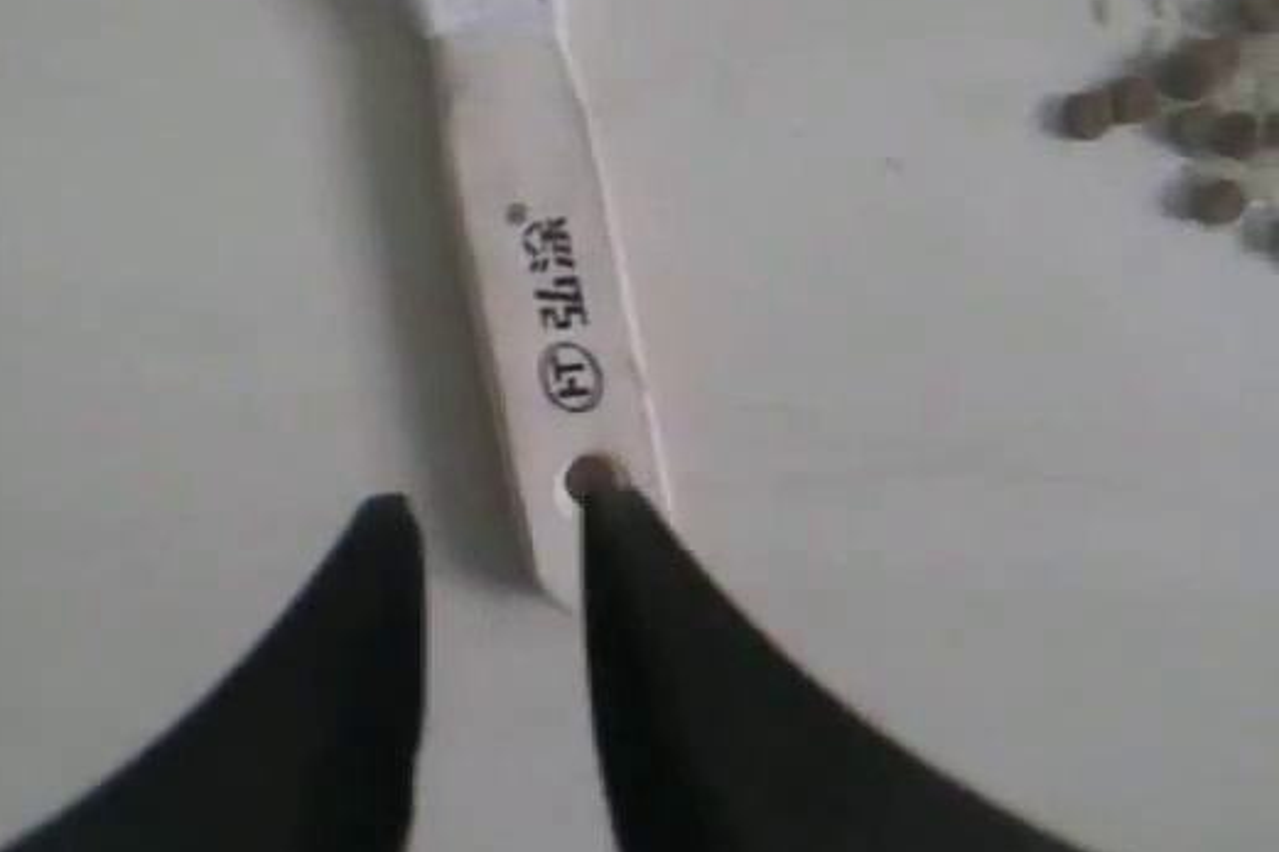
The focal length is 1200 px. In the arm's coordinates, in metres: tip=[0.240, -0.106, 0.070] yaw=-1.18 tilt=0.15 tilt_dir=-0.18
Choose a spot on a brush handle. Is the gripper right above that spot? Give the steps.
Brush handle: at (543, 268)
Spot straight below the gripper: (455, 329)
Error right in the picture ≈ 0.013 m
Error up in the picture ≈ 0.013 m
Picture right, in the arm's axes = (cos(yaw), sin(yaw)) = (cos(-1.18), sin(-1.18)) = (0.381, -0.925)
Picture up, in the arm's axes = (-sin(yaw), cos(yaw)) = (0.925, 0.381)
Move = error right * picture right + error up * picture up = 0.013 * (0.381, -0.925) + 0.013 * (0.925, 0.381) = (0.017, -0.007) m
Target = tip + move = (0.240, -0.106) + (0.017, -0.007) = (0.257, -0.113) m
Distance to move = sqrt(0.017^2 + (-0.007)^2) = 0.018 m
Lined up (within 0.02 m)? 0.018 < 0.02, so yes
